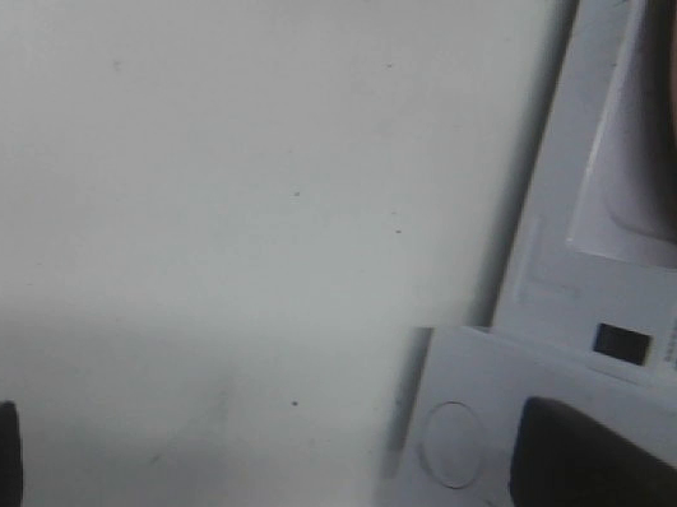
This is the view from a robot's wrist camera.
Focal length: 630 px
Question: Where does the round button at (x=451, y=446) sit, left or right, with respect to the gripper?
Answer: Should be right.

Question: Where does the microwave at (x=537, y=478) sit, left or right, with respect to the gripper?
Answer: Should be right.

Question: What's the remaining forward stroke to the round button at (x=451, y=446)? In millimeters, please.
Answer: I'd say 128 mm.

